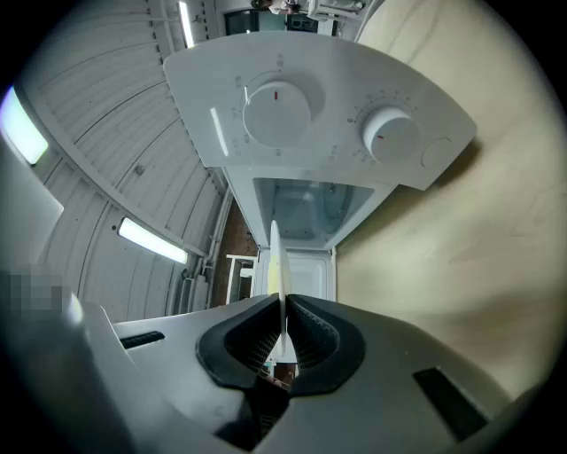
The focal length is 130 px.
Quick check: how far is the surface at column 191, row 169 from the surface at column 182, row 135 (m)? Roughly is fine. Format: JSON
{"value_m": 0.7}
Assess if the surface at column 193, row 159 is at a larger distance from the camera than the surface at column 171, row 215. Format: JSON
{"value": true}
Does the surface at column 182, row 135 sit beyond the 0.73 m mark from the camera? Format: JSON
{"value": true}
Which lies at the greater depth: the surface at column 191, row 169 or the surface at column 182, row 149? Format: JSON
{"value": "surface at column 191, row 169"}
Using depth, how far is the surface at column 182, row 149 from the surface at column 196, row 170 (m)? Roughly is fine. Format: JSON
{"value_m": 0.5}
